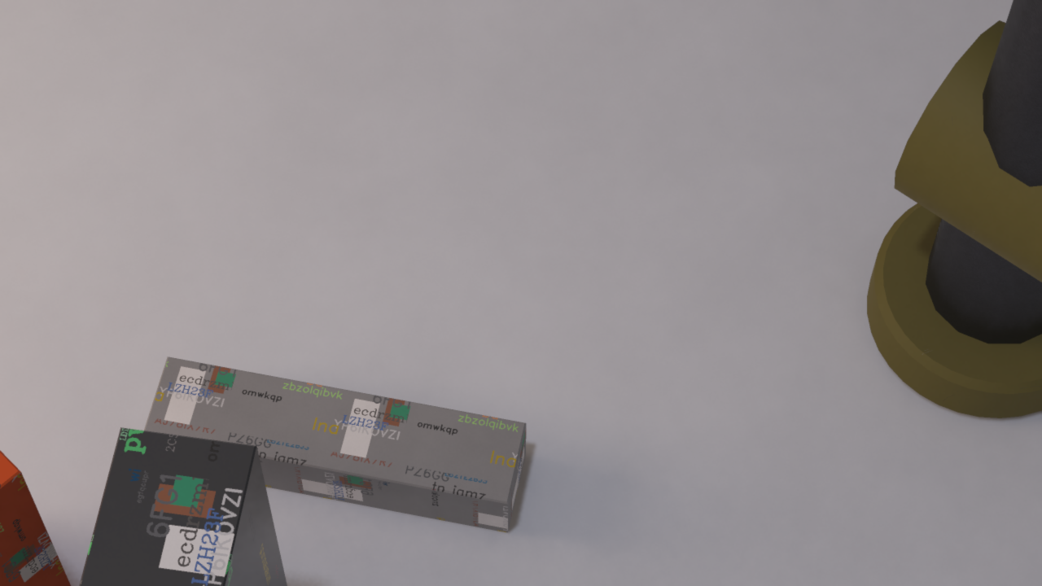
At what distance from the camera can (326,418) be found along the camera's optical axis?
43.34 inches

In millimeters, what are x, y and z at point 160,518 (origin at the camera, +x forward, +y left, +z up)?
(891, 144, -90)

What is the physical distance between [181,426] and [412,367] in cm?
12.8

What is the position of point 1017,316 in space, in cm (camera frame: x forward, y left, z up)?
(110.1, -24.5, -1.1)

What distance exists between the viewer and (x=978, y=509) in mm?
1118

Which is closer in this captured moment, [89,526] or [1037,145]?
[1037,145]

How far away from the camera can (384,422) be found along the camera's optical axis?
110.0 cm

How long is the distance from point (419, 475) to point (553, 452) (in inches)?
3.18

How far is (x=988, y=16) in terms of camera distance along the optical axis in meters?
1.27

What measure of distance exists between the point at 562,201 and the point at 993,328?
24.3cm

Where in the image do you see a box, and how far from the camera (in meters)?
(351, 442), 1.094 meters

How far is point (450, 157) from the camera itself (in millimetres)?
1221

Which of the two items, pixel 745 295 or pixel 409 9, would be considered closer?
pixel 745 295

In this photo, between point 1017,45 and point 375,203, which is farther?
point 375,203

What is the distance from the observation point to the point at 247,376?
3.649 ft

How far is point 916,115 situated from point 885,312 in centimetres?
15.1

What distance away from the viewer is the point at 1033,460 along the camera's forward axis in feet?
3.71

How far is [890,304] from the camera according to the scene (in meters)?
1.14
